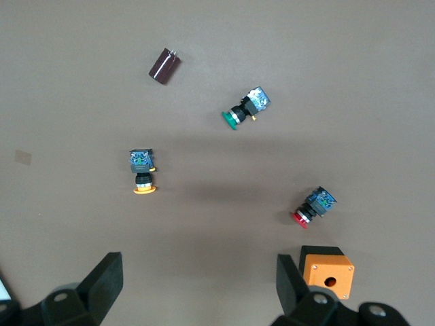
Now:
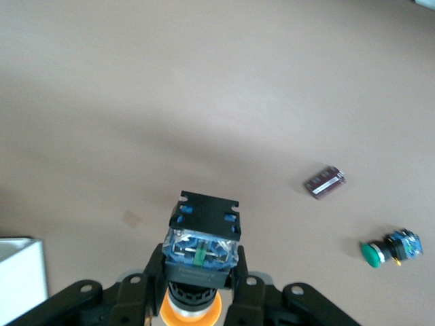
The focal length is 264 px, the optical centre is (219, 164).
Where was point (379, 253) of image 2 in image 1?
[232, 114]
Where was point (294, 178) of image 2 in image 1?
[140, 72]
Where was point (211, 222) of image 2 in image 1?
moved
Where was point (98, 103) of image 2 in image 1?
out of view
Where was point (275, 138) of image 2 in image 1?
[108, 41]
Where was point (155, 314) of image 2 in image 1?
on the gripper
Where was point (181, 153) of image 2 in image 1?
[37, 82]
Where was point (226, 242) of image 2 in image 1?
moved
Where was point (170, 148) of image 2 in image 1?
[26, 81]
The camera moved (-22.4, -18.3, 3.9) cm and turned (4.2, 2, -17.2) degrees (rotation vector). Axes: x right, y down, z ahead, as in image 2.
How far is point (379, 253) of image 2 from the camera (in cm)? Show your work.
In image 1: (232, 114)
Lens distortion: small
Corrected for the turn = (232, 114) rotated by (-4.2, -2, 17.2) degrees = (234, 138)
Disparity in x = 234 - 379 = -145 px
Pixels from centre = 234 - 219 = 15 px
Depth = (focal length · move right - pixels from centre · move ahead) / disparity = (264 · (-22.4) - 15 · 3.9) / (-145) = (-5913.6 - 58.5) / (-145) = -5972.1 / (-145) = 41.2 cm
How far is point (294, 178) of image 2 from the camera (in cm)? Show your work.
In image 1: (140, 72)
Lens distortion: small
Corrected for the turn = (140, 72) rotated by (-4.2, -2, 17.2) degrees = (160, 72)
Disparity in x = 160 - 294 = -134 px
Pixels from centre = 160 - 219 = -59 px
Depth = (focal length · move right - pixels from centre · move ahead) / disparity = (264 · (-22.4) - (-59) · 3.9) / (-134) = (-5913.6 - (-230.1)) / (-134) = -5683.5 / (-134) = 42.4 cm
